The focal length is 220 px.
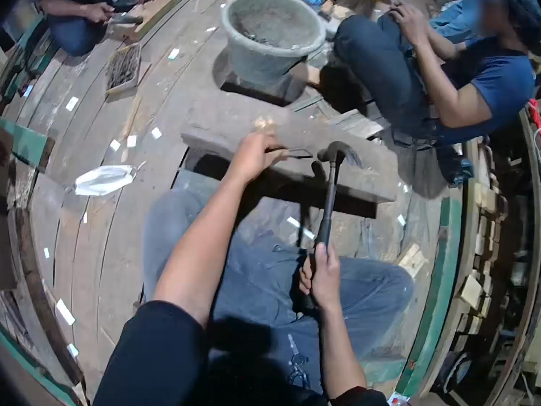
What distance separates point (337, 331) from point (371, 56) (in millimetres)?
633

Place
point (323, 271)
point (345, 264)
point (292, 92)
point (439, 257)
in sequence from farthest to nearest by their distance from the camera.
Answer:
point (439, 257) → point (292, 92) → point (345, 264) → point (323, 271)

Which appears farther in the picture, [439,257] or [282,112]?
[439,257]

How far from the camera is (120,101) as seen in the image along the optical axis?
0.522 meters

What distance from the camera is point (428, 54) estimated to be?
15.19 inches

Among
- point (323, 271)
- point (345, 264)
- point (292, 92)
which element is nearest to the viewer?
point (323, 271)

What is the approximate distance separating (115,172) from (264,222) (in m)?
0.442

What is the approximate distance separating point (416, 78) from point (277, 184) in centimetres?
54.5

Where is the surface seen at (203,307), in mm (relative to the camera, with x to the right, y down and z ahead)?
(-81, 121, 230)

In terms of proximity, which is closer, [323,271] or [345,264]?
[323,271]

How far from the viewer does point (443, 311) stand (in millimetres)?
657

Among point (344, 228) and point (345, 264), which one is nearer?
point (345, 264)

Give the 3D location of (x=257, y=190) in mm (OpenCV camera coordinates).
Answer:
(-34, -33, 582)

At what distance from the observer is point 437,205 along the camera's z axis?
0.785 meters

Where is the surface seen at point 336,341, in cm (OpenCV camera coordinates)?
(11.3, 25.6, 33.8)

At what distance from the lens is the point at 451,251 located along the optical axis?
702 millimetres

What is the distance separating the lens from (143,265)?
331mm

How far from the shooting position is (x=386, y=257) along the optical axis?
0.685m

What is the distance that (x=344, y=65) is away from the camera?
0.668m

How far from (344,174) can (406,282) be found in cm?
30.7

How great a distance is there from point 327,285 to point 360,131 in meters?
0.482

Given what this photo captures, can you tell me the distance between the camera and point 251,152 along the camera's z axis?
387 mm

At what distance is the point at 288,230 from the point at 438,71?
24.61 inches
